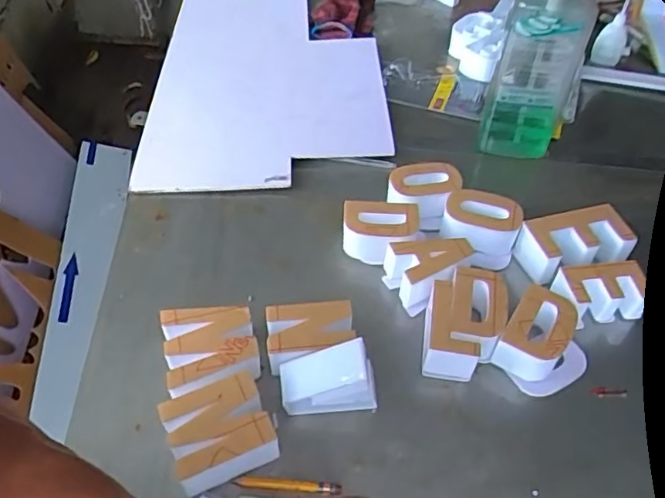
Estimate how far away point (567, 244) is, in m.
0.625
